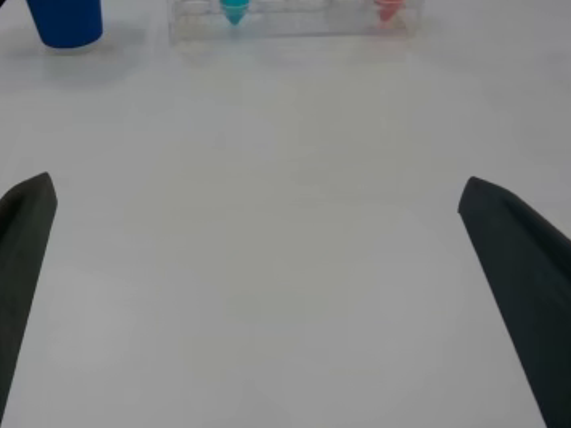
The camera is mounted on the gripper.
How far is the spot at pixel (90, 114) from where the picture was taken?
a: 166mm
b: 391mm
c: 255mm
b
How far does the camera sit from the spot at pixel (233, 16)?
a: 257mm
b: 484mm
b
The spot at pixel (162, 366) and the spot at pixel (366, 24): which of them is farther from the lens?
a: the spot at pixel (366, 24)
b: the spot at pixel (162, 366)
a
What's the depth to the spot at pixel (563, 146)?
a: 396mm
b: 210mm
a
